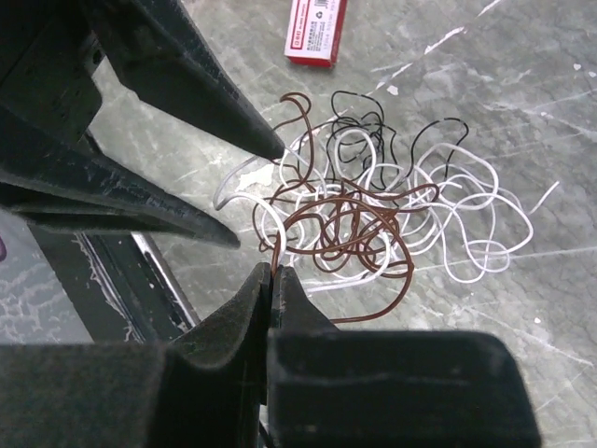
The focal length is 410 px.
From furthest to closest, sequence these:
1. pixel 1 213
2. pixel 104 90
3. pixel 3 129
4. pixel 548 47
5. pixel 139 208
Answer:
1. pixel 1 213
2. pixel 104 90
3. pixel 548 47
4. pixel 139 208
5. pixel 3 129

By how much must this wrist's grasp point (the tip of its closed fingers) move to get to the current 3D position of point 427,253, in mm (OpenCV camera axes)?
(108, 5, 167)

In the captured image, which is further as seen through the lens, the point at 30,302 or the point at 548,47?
the point at 30,302

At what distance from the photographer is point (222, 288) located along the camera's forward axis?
372 mm

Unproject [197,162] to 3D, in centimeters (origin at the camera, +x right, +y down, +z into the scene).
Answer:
(-9.2, -5.5, 36.6)

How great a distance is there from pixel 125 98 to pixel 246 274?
0.203 metres

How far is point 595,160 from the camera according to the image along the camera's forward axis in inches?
10.92

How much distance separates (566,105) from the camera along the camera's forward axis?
10.97 inches

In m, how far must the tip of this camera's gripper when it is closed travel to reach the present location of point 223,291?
0.236

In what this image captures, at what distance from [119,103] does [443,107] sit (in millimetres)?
292

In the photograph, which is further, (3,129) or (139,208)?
(139,208)

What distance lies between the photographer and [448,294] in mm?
315

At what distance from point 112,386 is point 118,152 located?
15.78 inches

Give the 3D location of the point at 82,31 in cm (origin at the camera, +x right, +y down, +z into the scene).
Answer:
(-7.1, -6.4, 13.1)

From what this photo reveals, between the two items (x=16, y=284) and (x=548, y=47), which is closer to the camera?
(x=548, y=47)

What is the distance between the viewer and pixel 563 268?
0.290 metres

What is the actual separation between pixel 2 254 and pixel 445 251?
46.0 cm

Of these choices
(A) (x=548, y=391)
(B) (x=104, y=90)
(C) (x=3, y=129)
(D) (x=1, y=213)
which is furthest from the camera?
(D) (x=1, y=213)

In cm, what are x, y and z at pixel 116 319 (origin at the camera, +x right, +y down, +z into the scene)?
(-18.4, 9.7, 40.5)

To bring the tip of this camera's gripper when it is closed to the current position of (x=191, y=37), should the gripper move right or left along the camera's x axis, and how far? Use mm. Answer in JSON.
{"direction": "left", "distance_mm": 28}

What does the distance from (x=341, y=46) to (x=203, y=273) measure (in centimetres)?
23.0

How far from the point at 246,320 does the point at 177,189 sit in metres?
0.305

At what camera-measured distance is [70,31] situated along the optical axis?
5.02 inches

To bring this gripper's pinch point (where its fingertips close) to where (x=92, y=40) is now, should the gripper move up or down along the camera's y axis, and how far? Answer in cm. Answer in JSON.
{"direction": "up", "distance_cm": 8.1}

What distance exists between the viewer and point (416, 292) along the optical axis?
32.2cm

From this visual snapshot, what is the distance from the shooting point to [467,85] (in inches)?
11.61

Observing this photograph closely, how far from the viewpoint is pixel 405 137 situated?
0.311 meters
